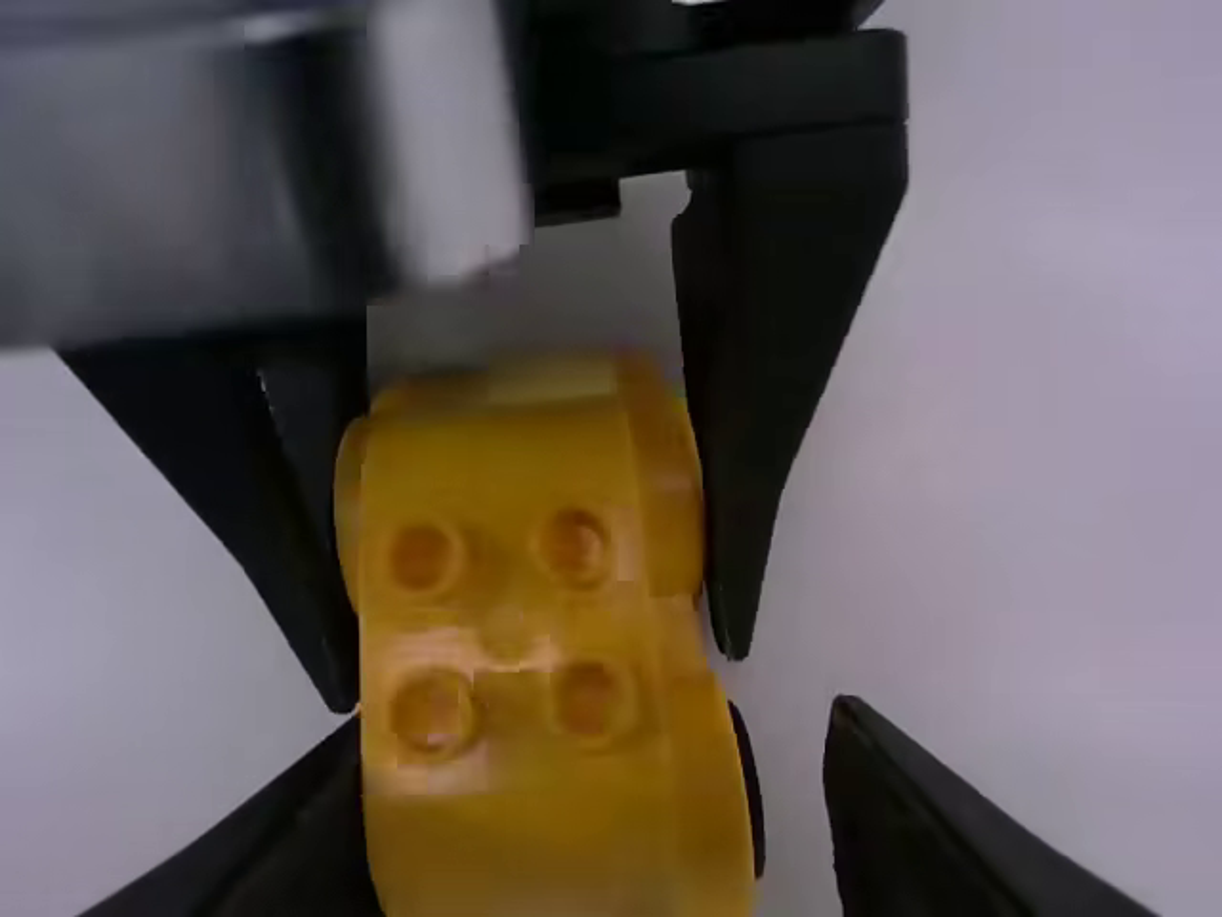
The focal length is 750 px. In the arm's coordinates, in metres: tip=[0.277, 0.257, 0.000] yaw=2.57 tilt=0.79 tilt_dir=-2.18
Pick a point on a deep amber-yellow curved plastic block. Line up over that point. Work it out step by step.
Deep amber-yellow curved plastic block: at (548, 753)
Going straight down, the gripper lands at: (618, 742)
Offset right in the image ≈ -0.008 m
Offset up in the image ≈ 0.000 m
Image right, in the arm's axes = (cos(yaw), sin(yaw)) = (cos(2.57), sin(2.57)) = (-0.841, 0.541)
Image up, in the arm's axes = (-sin(yaw), cos(yaw)) = (-0.541, -0.841)
Move = offset right × image right + offset up × image up = -0.008 × (-0.841, 0.541) + 0.000 × (-0.541, -0.841) = (0.007, -0.004) m
Goal = tip + move = (0.277, 0.257) + (0.007, -0.004) = (0.284, 0.253) m
Distance to move = √(0.007² + (-0.004)²) = 0.008 m
Lined up already (within 0.02 m)? 0.008 < 0.02, so yes
